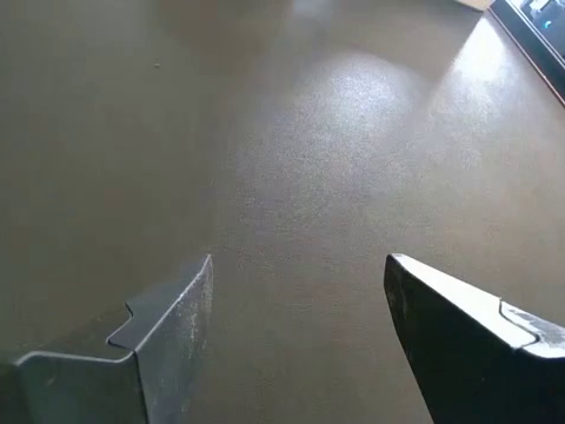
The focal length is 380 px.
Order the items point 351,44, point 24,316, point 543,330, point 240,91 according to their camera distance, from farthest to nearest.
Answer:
point 351,44 > point 240,91 > point 24,316 > point 543,330

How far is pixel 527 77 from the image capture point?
1.412 ft

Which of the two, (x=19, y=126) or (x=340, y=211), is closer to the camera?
(x=19, y=126)

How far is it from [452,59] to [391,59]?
9.3cm

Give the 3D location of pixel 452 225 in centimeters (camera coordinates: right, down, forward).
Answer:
(9.9, 0.8, 22.6)

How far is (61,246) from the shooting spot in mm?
131

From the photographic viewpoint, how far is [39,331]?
0.114 meters

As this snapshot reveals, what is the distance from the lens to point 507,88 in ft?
1.279

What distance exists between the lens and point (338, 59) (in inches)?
11.41

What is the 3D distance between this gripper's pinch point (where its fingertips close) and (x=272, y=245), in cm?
6.0

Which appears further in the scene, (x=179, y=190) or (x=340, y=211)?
(x=340, y=211)

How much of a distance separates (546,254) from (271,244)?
191 millimetres

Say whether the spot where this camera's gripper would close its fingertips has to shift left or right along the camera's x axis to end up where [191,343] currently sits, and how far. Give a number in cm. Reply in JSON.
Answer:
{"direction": "left", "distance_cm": 2.8}

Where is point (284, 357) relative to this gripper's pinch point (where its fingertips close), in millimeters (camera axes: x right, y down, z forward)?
(-7, 35, 31)

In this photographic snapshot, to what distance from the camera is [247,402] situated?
12.6cm

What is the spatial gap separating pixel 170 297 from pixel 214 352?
6.3 centimetres

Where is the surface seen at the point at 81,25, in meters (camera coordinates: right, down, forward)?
(-0.109, -0.101, 0.202)

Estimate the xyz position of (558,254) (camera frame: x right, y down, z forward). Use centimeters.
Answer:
(18.0, 2.8, 25.1)

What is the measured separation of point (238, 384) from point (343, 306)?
57 mm

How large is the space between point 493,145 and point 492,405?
0.289 m

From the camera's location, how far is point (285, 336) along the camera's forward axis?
14.5 cm

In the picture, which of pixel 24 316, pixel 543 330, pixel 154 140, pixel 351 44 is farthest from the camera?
pixel 351 44

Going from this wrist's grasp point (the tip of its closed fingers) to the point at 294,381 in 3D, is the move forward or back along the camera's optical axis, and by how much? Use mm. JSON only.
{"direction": "forward", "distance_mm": 27}

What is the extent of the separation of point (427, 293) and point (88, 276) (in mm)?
109

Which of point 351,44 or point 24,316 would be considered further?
point 351,44

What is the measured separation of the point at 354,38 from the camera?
32.2 cm

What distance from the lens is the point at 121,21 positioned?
21.7cm
